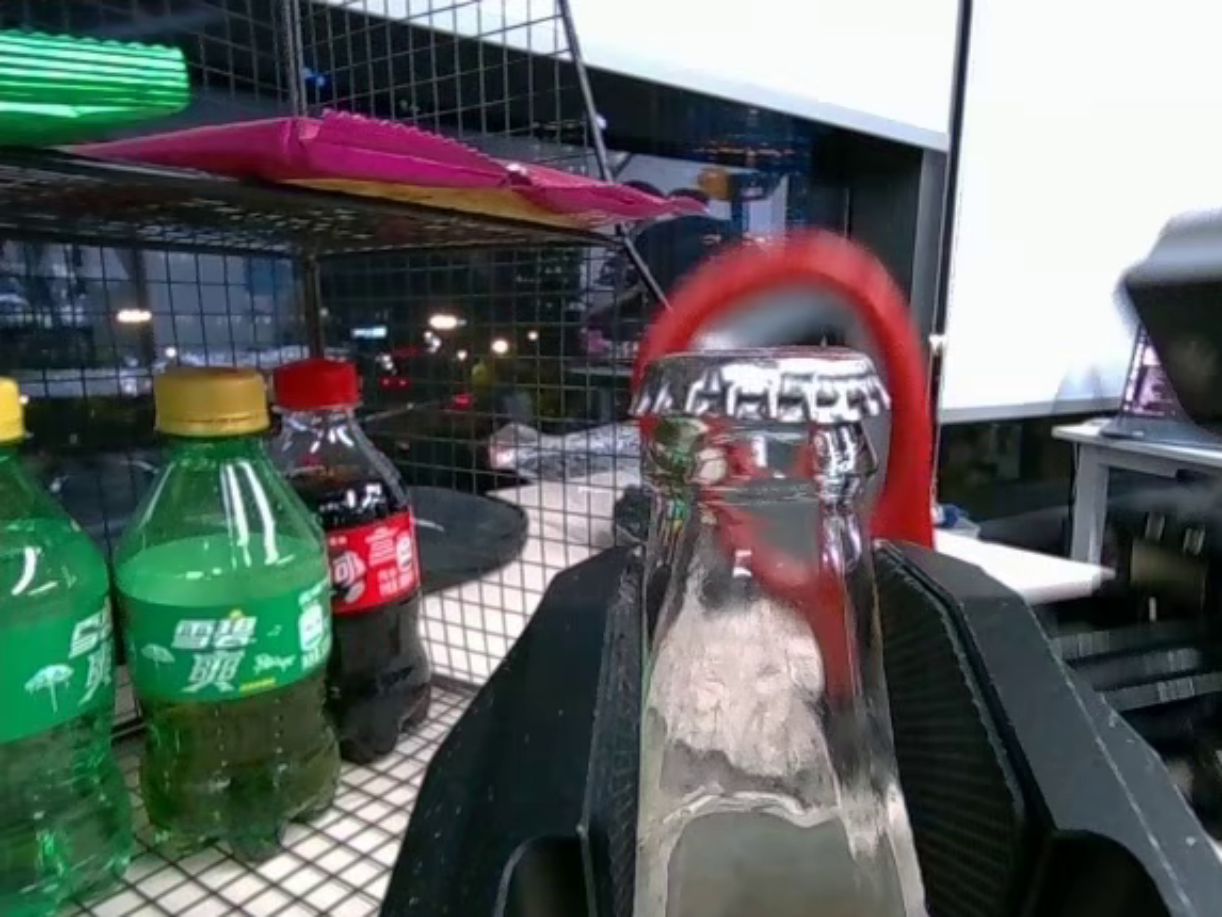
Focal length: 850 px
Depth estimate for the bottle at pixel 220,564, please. About 25.4cm.
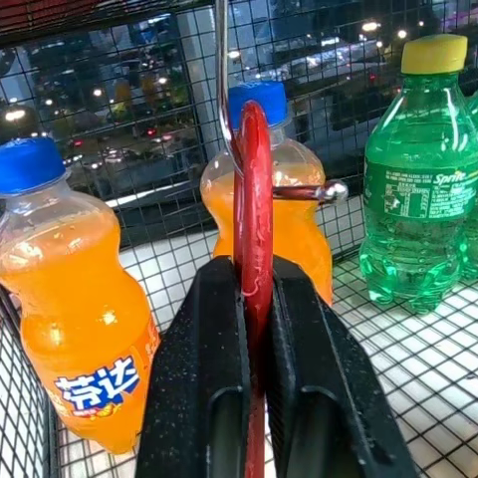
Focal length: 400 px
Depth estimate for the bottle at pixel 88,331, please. About 17.6cm.
